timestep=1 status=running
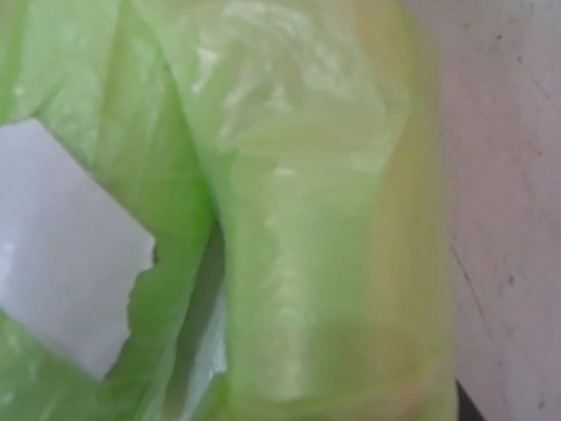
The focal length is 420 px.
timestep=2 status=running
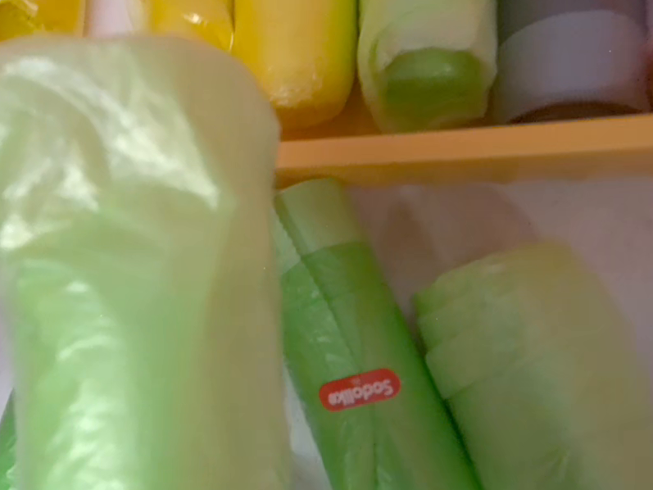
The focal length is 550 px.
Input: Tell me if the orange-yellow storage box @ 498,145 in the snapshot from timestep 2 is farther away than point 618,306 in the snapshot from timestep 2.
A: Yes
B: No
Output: B
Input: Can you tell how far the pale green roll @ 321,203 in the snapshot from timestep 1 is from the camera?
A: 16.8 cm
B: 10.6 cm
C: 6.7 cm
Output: C
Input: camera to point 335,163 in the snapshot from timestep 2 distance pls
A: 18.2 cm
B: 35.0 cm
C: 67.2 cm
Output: A
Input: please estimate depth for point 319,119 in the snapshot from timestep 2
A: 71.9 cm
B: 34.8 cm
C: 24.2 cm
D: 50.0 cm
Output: C
